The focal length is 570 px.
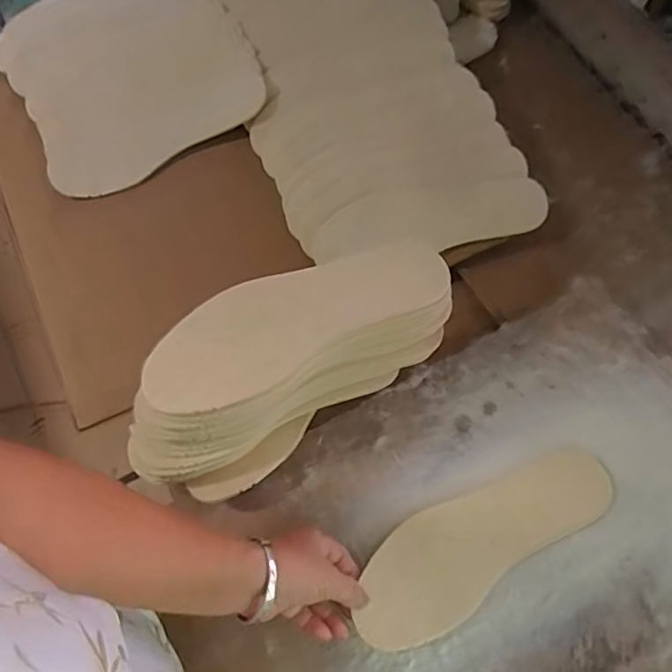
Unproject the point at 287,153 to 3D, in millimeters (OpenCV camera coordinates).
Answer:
(-56, -209, 657)

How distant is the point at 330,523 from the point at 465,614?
0.144m

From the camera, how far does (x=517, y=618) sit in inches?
19.93

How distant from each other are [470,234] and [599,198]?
200 millimetres

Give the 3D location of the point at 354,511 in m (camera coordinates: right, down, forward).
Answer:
(0.017, 0.170, 0.554)

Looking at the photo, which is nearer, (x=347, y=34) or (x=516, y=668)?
(x=516, y=668)

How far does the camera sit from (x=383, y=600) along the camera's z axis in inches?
19.72

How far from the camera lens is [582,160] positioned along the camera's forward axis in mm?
754

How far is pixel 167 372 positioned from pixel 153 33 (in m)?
0.539

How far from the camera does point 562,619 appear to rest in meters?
0.505

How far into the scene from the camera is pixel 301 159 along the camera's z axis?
0.650 m

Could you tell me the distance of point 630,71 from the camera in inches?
29.07

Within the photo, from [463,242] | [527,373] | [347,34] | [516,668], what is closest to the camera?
[516,668]

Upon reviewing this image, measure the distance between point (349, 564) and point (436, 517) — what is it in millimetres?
92

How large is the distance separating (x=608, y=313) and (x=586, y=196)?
0.188 meters

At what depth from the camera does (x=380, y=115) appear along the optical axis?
26.66 inches

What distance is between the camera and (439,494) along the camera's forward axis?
54.9 centimetres

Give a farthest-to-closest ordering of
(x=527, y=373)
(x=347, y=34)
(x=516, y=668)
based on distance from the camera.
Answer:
(x=347, y=34), (x=527, y=373), (x=516, y=668)

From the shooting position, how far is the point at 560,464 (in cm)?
55.0

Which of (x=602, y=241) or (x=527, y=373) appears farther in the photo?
(x=602, y=241)

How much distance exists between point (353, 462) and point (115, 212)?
0.437 m

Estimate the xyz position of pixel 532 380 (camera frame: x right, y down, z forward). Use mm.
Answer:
(200, 45, 584)
